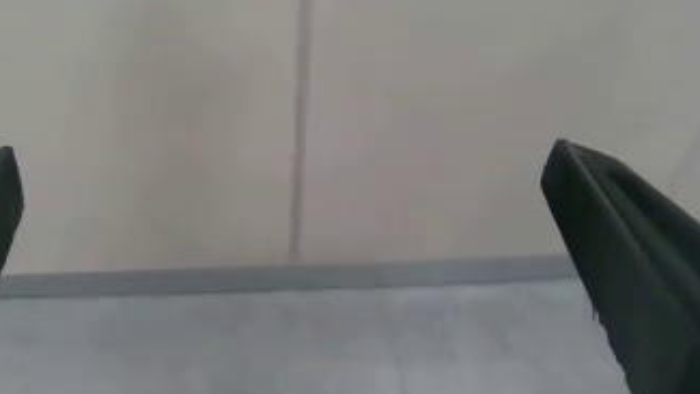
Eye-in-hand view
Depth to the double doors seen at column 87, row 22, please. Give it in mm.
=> 536
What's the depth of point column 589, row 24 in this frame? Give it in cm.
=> 62.9
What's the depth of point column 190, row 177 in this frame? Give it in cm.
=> 66.2
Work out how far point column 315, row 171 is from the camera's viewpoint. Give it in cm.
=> 68.5
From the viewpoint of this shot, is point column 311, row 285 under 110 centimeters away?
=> yes
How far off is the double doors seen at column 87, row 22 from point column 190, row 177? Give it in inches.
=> 7.2
